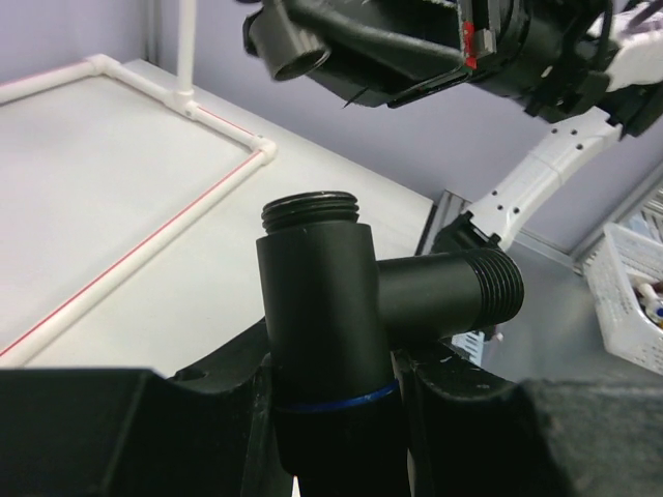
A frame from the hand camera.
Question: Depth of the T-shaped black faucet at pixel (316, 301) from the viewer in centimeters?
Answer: ~7.3 centimetres

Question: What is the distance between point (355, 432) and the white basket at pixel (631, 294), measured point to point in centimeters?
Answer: ~72.7 centimetres

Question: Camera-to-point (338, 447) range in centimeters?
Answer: ~7.4 centimetres

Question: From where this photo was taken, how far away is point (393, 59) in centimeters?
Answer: ~15.7 centimetres

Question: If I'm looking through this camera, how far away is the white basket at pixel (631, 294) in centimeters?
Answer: ~61.8 centimetres

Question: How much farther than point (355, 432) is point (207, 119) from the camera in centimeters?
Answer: ~70.9 centimetres

